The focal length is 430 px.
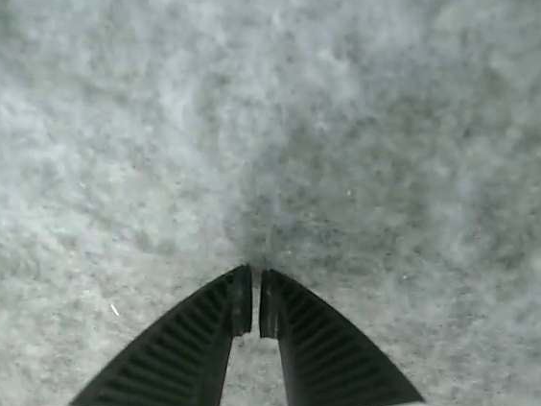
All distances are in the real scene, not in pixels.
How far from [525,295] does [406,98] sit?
0.067 metres

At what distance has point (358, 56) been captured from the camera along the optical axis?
0.089m

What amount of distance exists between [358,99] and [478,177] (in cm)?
3.4

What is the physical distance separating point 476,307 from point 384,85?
0.070 meters

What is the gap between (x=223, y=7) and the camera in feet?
0.288

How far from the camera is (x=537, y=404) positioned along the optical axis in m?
0.138

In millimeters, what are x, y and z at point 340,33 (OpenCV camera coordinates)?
(14, -34, 88)

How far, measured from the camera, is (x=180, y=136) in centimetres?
10.3

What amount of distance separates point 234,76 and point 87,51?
32 mm

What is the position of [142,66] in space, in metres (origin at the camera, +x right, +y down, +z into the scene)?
(-0.027, -0.029, 0.096)

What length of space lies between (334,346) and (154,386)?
3.8 centimetres

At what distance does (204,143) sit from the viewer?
10.3 centimetres

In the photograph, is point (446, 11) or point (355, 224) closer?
point (446, 11)

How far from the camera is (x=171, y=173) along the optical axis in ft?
0.353

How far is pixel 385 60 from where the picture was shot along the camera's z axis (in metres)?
0.089

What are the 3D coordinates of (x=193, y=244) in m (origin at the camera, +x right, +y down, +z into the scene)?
(-0.021, 0.011, 0.118)

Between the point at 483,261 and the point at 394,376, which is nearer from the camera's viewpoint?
the point at 394,376

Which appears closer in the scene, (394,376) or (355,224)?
(394,376)

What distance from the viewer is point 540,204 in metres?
0.102

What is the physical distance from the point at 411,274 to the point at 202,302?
0.056 m

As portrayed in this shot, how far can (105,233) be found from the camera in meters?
0.119
